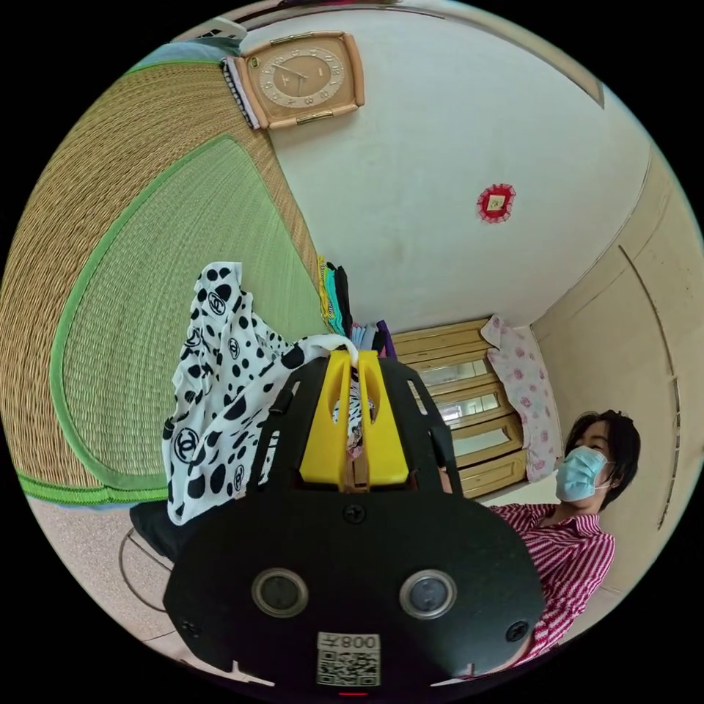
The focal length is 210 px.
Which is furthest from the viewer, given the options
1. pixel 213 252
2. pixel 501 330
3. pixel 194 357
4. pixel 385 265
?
pixel 501 330

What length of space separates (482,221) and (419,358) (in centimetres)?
160.9

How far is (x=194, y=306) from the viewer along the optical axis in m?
0.275

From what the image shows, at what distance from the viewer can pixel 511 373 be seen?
2.056 metres

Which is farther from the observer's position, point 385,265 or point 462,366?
point 462,366

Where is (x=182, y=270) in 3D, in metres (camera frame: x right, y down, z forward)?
(-0.287, -0.146, 0.249)

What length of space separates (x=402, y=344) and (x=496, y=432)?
155.8 centimetres

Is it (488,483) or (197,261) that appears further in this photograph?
(488,483)

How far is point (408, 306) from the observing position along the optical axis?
6.687 ft

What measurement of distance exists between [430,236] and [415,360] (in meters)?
1.454

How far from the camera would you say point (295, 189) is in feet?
2.710

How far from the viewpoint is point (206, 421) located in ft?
0.849

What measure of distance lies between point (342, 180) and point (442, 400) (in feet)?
7.341

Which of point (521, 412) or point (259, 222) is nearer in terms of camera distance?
point (259, 222)

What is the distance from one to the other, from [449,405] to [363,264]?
1.769 metres

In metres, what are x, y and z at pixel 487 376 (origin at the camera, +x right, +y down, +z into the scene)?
(1.594, 0.223, 2.193)

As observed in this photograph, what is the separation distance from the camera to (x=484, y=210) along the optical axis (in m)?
0.992

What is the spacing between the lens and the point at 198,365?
10.50 inches

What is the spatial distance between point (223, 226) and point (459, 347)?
99.87 inches

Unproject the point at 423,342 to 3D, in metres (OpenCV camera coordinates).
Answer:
(0.829, -0.197, 2.436)

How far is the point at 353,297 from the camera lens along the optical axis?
1778 mm

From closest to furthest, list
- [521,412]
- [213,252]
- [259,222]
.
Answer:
[213,252], [259,222], [521,412]

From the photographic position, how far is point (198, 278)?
286 mm
